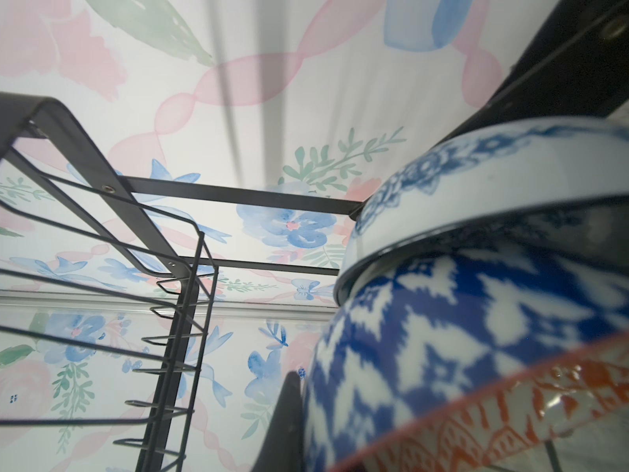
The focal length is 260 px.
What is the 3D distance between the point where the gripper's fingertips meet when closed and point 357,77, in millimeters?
197

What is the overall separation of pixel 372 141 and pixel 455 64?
0.267 ft

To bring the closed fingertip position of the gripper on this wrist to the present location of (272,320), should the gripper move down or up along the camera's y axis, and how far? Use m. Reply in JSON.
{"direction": "down", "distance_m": 0.164}

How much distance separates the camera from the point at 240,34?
0.177 meters

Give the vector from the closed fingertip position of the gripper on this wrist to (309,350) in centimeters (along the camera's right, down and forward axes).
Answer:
(-1.1, 23.1, 59.8)

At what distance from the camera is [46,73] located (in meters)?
0.202

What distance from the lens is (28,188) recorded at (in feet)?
1.066

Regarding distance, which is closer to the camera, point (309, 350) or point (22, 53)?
point (22, 53)

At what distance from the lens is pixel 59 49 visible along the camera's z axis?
0.187m

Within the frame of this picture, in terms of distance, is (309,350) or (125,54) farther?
(309,350)

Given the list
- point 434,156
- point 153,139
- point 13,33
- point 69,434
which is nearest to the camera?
point 434,156

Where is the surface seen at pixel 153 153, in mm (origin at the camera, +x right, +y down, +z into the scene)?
(-167, -81, 270)

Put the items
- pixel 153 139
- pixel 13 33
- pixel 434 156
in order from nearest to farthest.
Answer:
pixel 434 156 < pixel 13 33 < pixel 153 139

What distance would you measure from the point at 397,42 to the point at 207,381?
2.316ft

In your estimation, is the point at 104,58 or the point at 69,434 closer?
the point at 104,58

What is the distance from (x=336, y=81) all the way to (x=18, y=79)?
0.256 metres

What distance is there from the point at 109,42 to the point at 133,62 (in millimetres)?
16

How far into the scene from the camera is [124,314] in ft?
2.188

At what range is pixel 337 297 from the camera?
0.316ft

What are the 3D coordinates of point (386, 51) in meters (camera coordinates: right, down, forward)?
(0.049, -0.119, 0.184)

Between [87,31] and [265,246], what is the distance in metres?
0.307

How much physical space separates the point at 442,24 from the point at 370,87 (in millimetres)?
55

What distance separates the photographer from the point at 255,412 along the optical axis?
2.007 ft

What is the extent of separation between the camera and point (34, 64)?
0.196 m

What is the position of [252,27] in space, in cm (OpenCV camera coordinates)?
(-4.1, -12.9, 17.4)

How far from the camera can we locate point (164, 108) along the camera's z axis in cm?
22.7

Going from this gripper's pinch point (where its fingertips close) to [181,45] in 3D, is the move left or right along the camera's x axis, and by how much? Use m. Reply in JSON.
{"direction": "left", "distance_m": 0.090}
